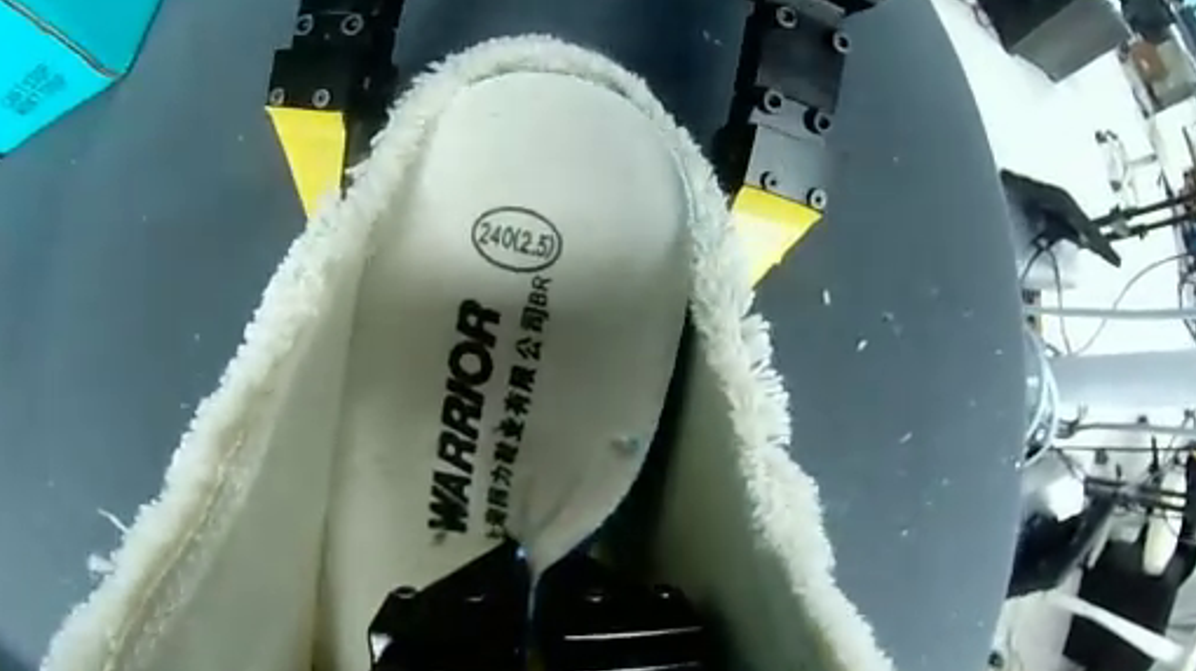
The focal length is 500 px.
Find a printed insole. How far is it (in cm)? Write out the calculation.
Pixel: (526, 282)
Opposite edges: (345, 389), (652, 430)
Apparent size = sqrt((652 - 345)**2 + (430 - 389)**2) = 310 px
True size ~ 6.2 cm
Distance = focal length * true size / apparent size = 500 * 6.2 / 310 = 10.0 cm
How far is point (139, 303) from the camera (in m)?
0.13
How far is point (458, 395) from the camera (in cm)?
9.5
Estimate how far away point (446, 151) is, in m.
0.09
